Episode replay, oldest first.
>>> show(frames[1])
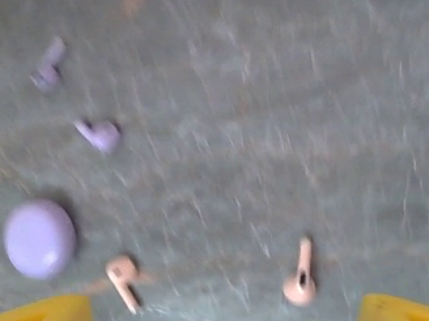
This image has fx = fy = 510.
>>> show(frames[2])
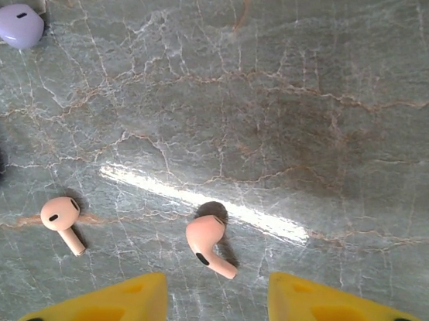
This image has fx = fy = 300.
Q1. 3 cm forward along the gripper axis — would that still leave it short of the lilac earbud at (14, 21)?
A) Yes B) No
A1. A

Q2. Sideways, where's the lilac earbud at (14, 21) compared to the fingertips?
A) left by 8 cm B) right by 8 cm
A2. A

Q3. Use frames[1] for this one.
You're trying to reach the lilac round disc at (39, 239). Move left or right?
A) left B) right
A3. A

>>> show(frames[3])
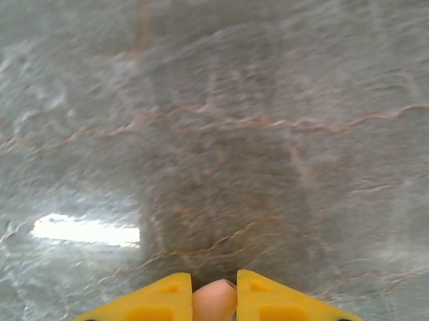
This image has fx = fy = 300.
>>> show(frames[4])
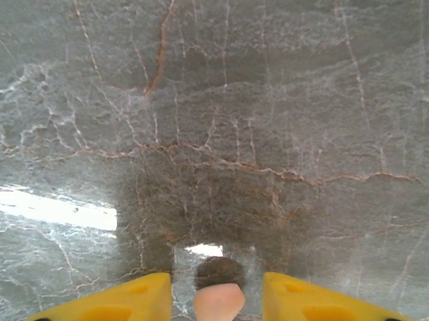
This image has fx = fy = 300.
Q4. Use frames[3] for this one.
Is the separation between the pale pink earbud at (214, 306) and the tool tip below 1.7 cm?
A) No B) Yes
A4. B

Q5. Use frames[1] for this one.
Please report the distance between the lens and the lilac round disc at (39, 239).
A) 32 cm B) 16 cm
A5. A

